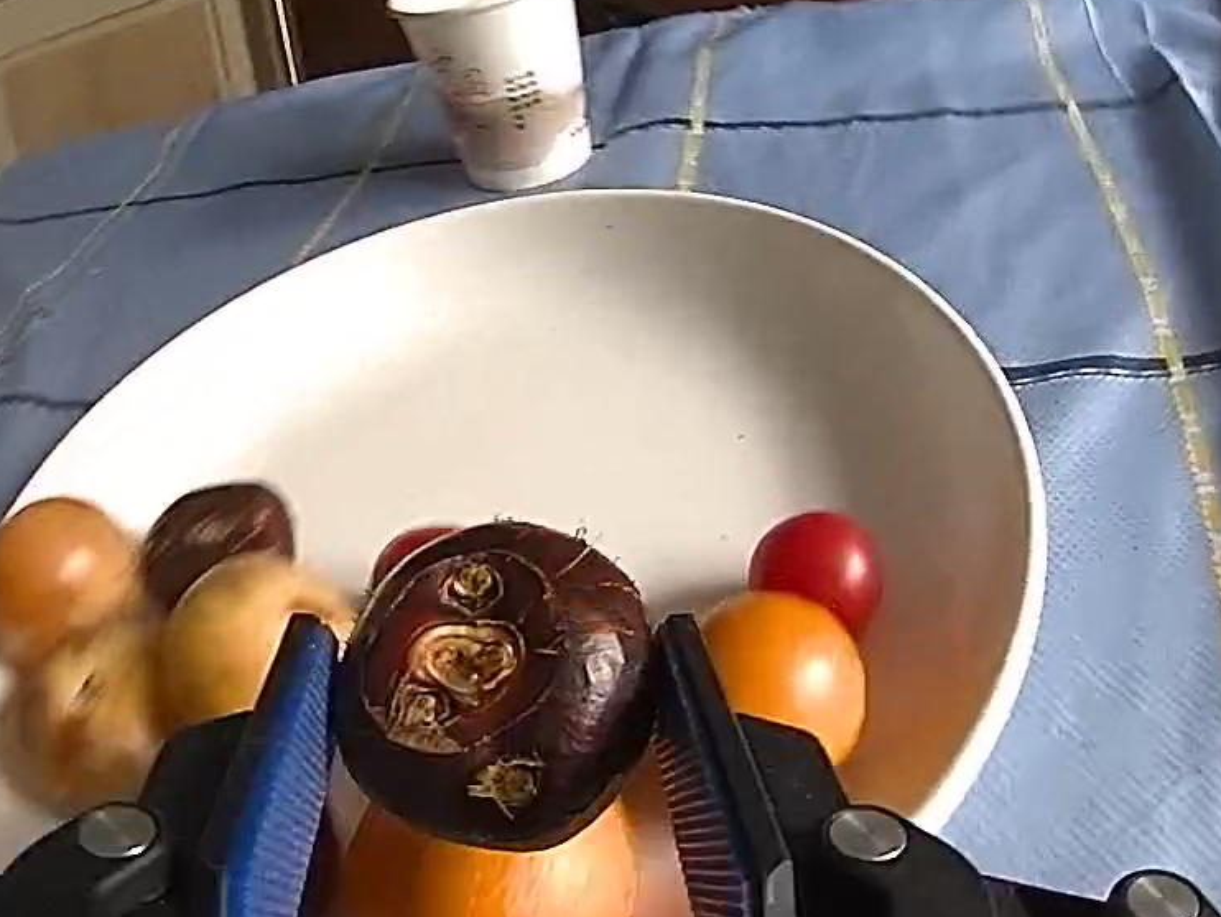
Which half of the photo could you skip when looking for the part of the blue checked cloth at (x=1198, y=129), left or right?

left

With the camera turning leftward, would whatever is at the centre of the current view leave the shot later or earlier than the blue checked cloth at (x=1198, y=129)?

later

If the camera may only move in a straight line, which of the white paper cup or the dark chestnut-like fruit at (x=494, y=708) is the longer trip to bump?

the white paper cup

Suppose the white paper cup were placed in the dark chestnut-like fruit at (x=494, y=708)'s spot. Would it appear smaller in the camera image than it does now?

no

